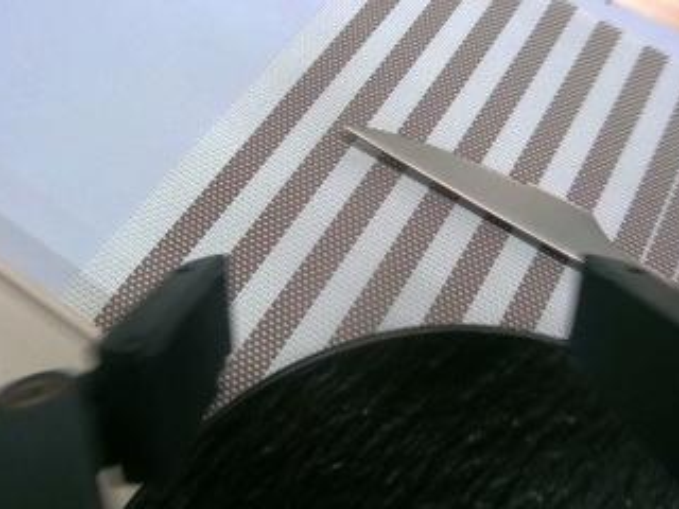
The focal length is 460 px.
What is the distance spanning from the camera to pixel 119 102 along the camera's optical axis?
0.587ft

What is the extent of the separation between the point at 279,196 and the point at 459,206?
6.6 cm

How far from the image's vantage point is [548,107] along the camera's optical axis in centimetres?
18.5

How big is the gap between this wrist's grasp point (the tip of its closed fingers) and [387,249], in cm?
5.1

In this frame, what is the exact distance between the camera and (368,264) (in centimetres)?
16.0

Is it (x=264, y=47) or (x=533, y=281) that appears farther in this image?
(x=264, y=47)

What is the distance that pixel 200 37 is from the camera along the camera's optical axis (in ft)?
0.62

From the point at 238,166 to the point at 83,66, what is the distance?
7.6cm

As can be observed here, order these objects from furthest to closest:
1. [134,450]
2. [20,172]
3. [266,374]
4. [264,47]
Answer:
[264,47], [20,172], [266,374], [134,450]

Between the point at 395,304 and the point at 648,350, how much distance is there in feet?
0.29

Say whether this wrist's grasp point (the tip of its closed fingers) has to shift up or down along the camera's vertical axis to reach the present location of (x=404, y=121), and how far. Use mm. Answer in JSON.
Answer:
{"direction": "up", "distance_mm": 59}

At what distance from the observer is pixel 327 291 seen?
15.7cm

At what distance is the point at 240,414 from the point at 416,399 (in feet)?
0.16

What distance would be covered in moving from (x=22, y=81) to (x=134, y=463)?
176 mm

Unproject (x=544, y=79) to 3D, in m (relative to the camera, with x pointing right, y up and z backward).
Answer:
(0.086, 0.074, -0.190)

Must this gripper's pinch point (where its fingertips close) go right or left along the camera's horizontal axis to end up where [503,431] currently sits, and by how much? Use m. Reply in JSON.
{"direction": "right", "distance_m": 0.033}

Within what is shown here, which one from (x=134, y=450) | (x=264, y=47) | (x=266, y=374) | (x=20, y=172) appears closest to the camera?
(x=134, y=450)

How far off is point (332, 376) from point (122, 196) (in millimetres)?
101

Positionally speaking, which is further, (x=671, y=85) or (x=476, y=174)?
(x=671, y=85)

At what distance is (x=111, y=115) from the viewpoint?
6.96 inches

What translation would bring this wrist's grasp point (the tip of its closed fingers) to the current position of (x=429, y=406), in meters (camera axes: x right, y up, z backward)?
(0.012, -0.036, -0.016)

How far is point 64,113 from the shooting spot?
17.6 cm

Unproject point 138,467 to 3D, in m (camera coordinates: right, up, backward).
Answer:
(-0.028, -0.030, -0.065)

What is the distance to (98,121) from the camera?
0.18 m

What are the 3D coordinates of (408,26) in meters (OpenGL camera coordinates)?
(0.030, 0.098, -0.196)

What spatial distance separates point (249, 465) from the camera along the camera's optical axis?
0.12m

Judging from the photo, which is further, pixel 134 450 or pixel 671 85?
pixel 671 85
